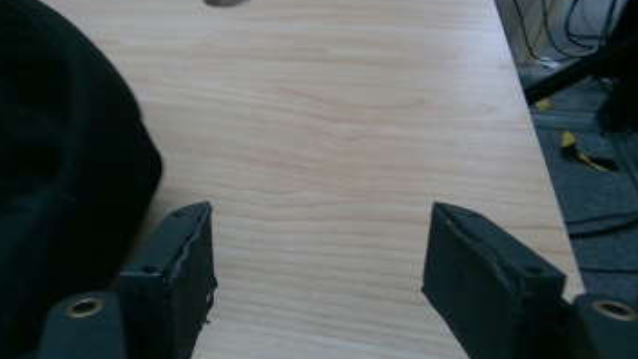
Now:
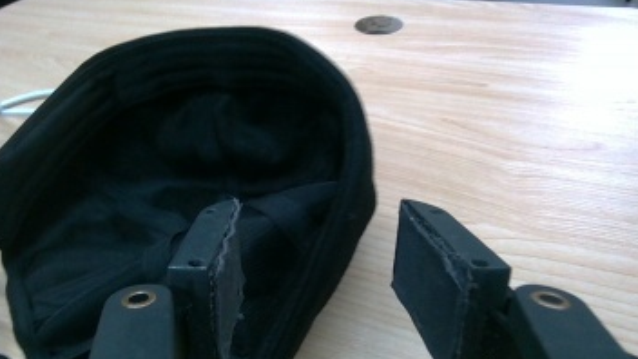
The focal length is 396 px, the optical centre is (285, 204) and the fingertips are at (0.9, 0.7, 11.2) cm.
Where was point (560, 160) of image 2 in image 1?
[386, 118]
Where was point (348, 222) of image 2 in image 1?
[66, 206]
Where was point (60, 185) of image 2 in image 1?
out of view
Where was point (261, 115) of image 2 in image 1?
[46, 97]
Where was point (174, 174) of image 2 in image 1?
out of view
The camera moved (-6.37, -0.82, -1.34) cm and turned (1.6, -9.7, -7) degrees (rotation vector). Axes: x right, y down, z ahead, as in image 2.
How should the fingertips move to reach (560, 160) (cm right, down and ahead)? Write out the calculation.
Same point in image 1: (386, 118)
Lens distortion: small
Without the rotation = (386, 118) rotated by (-1.6, 9.7, 7) degrees = (470, 142)
Disparity in x = 470 − 560 = -90 px
Pixels from centre = 470 − 285 = 185 px
Depth = (focal length × move right − pixels from centre × move ahead) ÷ disparity = (396 × (-6.37) − 185 × (-1.34)) ÷ (-90) = (-2522.52 − (-247.9)) ÷ (-90) = -2274.62 ÷ (-90) = 25.3 cm
Right of the camera ≈ 17.8 cm
Down from the camera ≈ -2.8 cm
Offset = (right, down, depth) − fingertips = (17.8, -2.8, 25.3) − (0.9, 0.7, 11.2) = (16.9, -3.5, 14.1) cm
Between the fingers? no
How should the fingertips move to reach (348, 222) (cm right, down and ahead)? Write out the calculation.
Same point in image 1: (66, 206)
Lens distortion: small
Without the rotation = (66, 206) rotated by (-1.6, 9.7, 7) degrees = (147, 196)
Disparity in x = 147 − 348 = -201 px
Pixels from centre = 147 − 285 = -138 px
Depth = (focal length × move right − pixels from centre × move ahead) ÷ disparity = (396 × (-6.37) − (-138) × (-1.34)) ÷ (-201) = (-2522.52 − 184.92) ÷ (-201) = -2707.44 ÷ (-201) = 13.5 cm
Right of the camera = (x − centre x) × depth ÷ focal length = (348 − 285) × 13.5 ÷ 396 = 2.1 cm
Down from the camera = (y − centre y) × depth ÷ focal length = (222 − 204) × 13.5 ÷ 396 = 0.6 cm
Offset = (right, down, depth) − fingertips = (2.1, 0.6, 13.5) − (0.9, 0.7, 11.2) = (1.2, -0.1, 2.3) cm
Between the fingers? no
